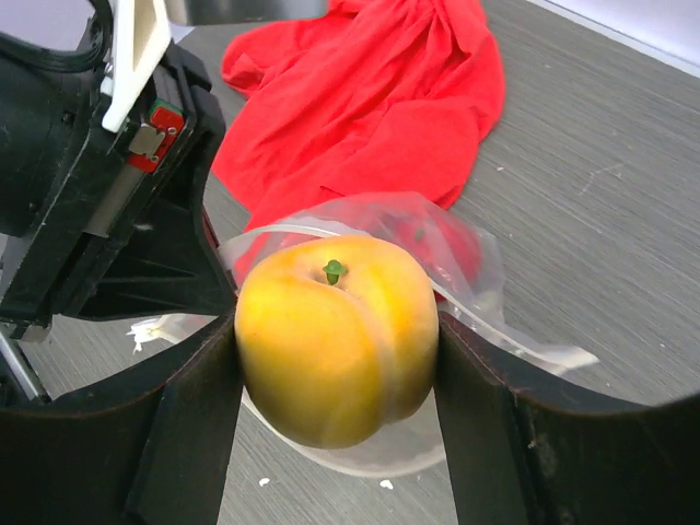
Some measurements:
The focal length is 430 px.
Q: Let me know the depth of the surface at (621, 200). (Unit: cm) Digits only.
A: 40.8
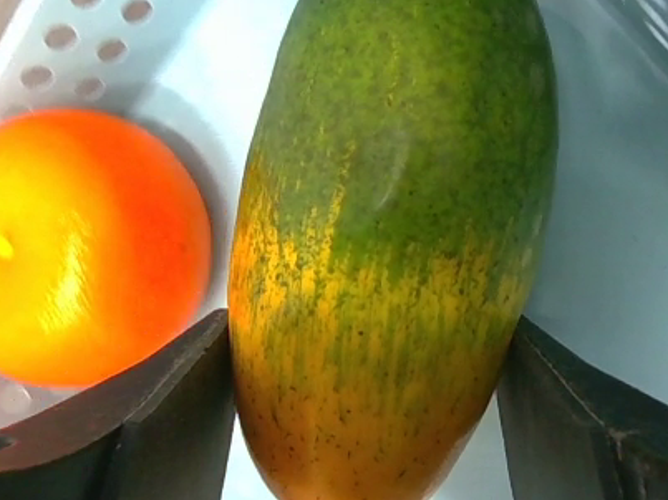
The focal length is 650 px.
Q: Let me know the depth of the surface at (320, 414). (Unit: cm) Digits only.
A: 10.8
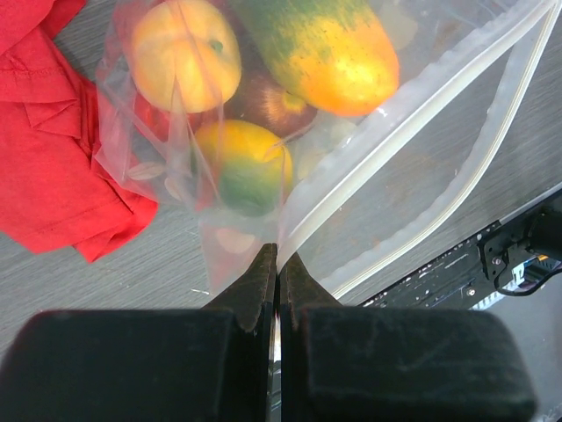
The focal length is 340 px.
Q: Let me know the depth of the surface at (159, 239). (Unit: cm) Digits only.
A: 31.7
